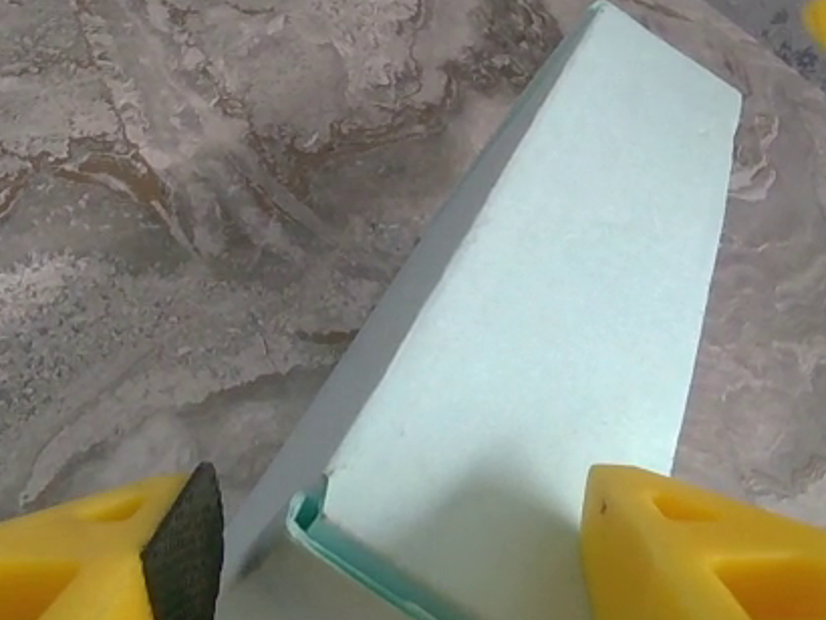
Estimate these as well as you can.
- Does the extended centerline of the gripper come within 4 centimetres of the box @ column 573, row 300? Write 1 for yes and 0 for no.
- 1
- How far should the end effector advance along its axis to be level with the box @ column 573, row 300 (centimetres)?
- The box @ column 573, row 300: 3.5 centimetres.
